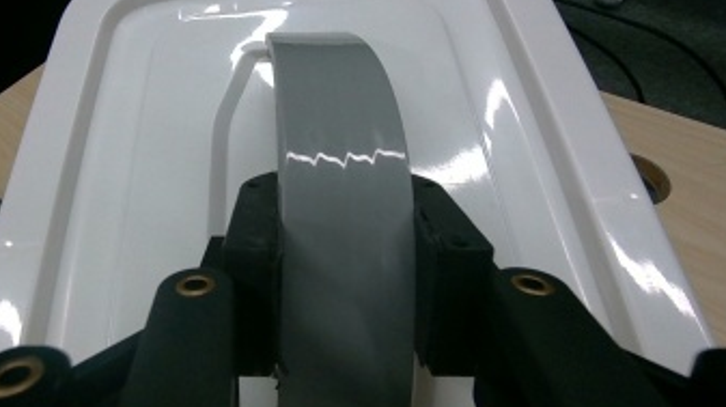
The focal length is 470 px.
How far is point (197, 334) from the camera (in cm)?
5.7
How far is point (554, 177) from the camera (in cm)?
11.4
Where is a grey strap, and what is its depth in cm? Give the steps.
Pixel: (345, 207)
Edges: (283, 236), (412, 234)
Span in pixels = √((412 − 283)² + (236 − 234)²) = 129 px
Real span ≈ 2.2 cm
Depth = focal length × real span / span in pixels = 470 × 2.2 / 129 = 8.0 cm
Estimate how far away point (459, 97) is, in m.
0.143
